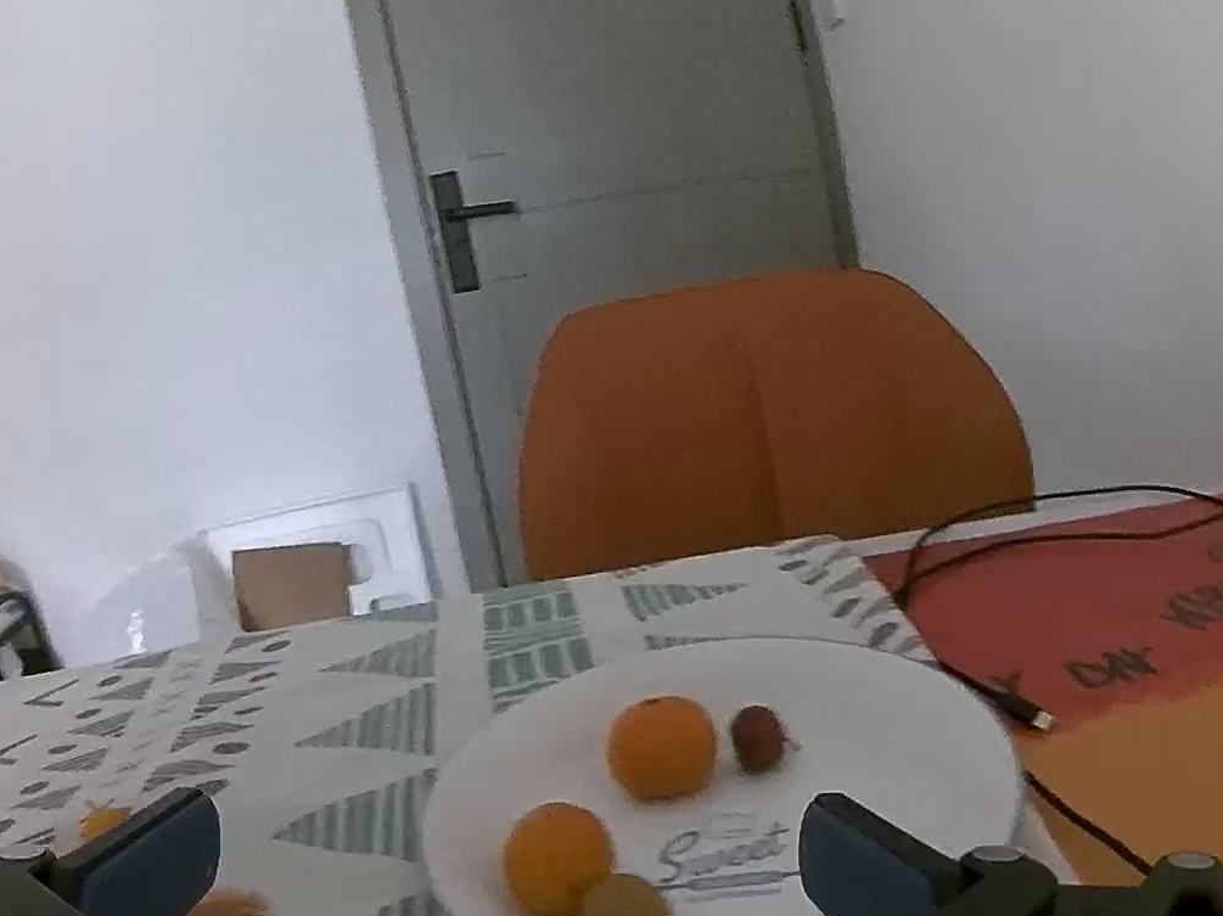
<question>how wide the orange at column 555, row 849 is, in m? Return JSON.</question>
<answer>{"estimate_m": 0.03}</answer>
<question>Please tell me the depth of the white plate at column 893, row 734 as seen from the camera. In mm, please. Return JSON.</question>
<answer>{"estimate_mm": 320}</answer>
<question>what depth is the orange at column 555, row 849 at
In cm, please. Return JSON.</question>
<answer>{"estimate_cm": 28}</answer>
